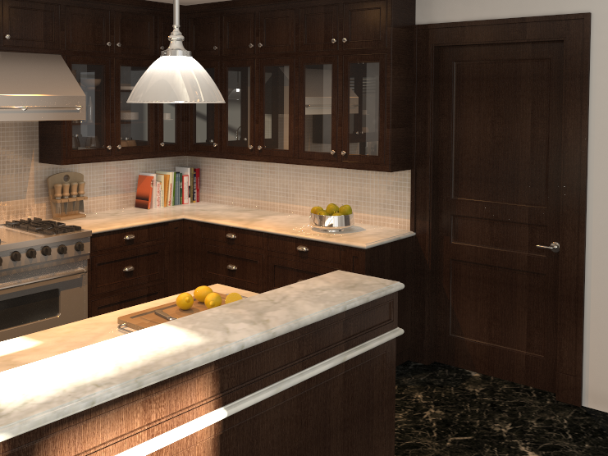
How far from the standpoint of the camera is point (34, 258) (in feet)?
15.2

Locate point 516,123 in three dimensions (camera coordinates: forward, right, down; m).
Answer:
(4.66, 1.36, -0.67)

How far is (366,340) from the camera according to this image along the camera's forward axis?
2831mm

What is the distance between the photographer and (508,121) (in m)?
4.69

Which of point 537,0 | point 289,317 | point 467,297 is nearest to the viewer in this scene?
point 289,317

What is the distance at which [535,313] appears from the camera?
15.7 ft

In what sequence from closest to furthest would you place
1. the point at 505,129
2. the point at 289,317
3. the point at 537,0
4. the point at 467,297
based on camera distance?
the point at 289,317
the point at 537,0
the point at 505,129
the point at 467,297

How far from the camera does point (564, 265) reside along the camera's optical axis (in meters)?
4.52

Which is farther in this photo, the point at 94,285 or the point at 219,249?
the point at 219,249

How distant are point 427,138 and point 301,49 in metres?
1.10

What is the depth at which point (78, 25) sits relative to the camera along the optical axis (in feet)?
16.5

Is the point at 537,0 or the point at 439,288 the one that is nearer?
the point at 537,0

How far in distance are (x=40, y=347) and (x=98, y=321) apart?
0.33 meters

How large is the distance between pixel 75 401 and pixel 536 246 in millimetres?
3555

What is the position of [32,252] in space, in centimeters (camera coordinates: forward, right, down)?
(456, -172, 16)

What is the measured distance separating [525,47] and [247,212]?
2467mm

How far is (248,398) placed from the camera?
7.57 feet

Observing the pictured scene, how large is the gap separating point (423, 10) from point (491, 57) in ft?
1.85

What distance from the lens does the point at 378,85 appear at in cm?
478

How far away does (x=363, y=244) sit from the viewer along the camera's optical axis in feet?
15.3

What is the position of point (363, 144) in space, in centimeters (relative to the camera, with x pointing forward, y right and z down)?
(492, 41, -57)

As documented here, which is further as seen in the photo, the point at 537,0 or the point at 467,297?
the point at 467,297

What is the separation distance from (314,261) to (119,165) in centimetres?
197
